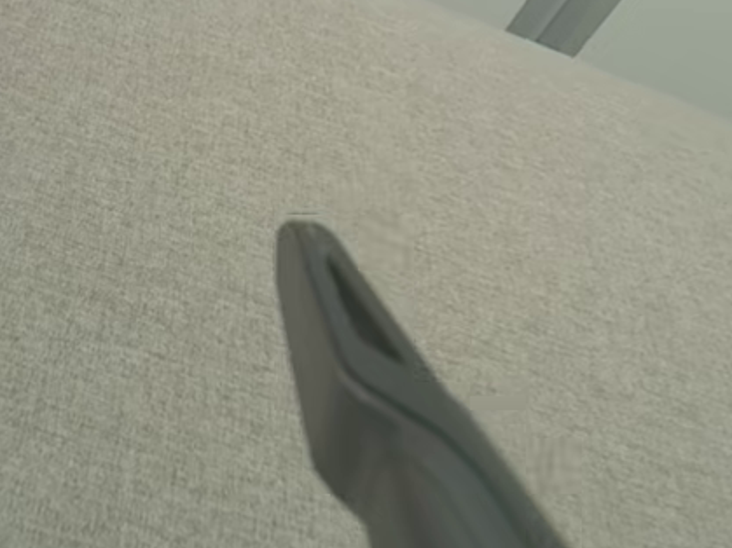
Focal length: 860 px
Pixel (676, 105) is at a depth of 48.5 cm.
distance from pixel (676, 105) to pixel (437, 102) is roughly 17.6 cm
The depth of pixel (301, 299) is 9.7 cm.
The depth of pixel (600, 468) is 26.1 cm.
The image puts pixel (144, 60) at a depth of 28.5 cm.
Of pixel (687, 372) and pixel (437, 102), the one with the larger depth is pixel (437, 102).
